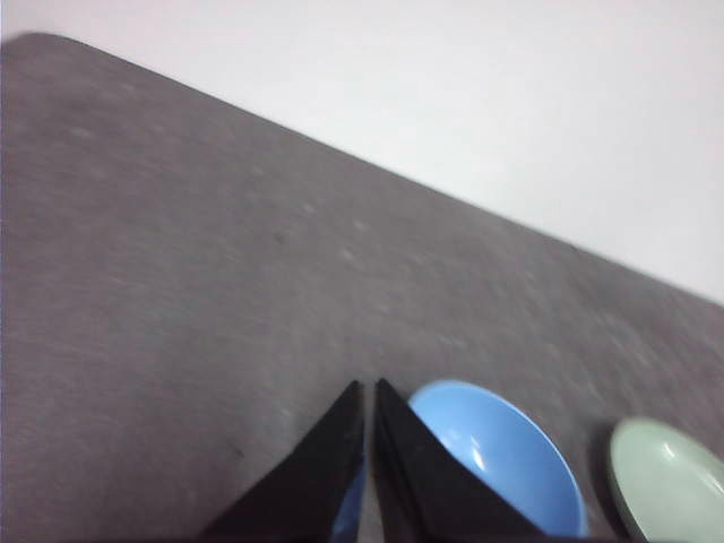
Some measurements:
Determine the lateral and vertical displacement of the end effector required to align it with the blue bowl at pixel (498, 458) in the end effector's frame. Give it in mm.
The gripper is lined up with the blue bowl at pixel (498, 458) once it moves 94 mm to the right and 194 mm down.

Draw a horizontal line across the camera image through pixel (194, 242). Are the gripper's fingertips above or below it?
In the camera image, the gripper's fingertips are below pixel (194, 242).

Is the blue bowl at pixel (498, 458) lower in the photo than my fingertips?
Yes.

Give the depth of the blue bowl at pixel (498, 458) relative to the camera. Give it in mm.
From the lens, the blue bowl at pixel (498, 458) is about 384 mm away.

